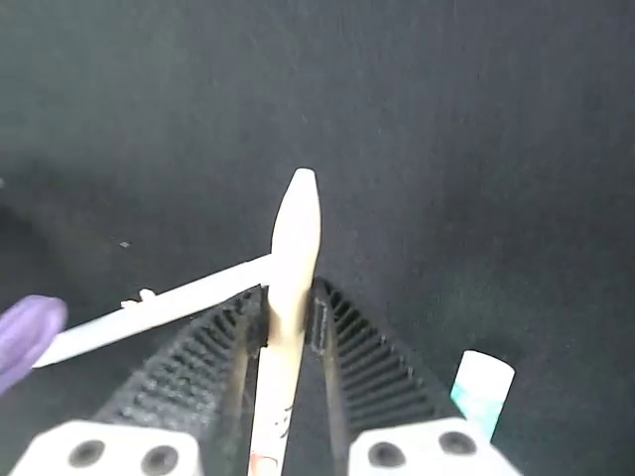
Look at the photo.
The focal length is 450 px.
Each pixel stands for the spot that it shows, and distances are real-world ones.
Straight-line distance, pixel <45, 408> to pixel <50, 17>? Reply in plain English.
Answer: The distance separating pixel <45, 408> and pixel <50, 17> is roughly 21.4 cm.
Could you estimate how far pixel <252, 103> is from the camera? Reply in plain English.
Answer: Pixel <252, 103> lies at roughly 21.7 cm from the camera.
What is the depth value of pixel <427, 311>? Reply in plain English.
Answer: Pixel <427, 311> is at a depth of 19.9 cm.
Which would the camera see as farther away: pixel <583, 218> or pixel <50, 17>? Reply in plain English.
Answer: Out of pixel <583, 218> and pixel <50, 17>, the one further from the camera is pixel <50, 17>.
Would pixel <422, 161> be farther from the viewpoint than pixel <45, 408>? Return a boolean.
Answer: false
how far away is pixel <193, 329> from the camera in this shot
Reply in plain English.
Answer: Pixel <193, 329> is at a depth of 10.7 cm.
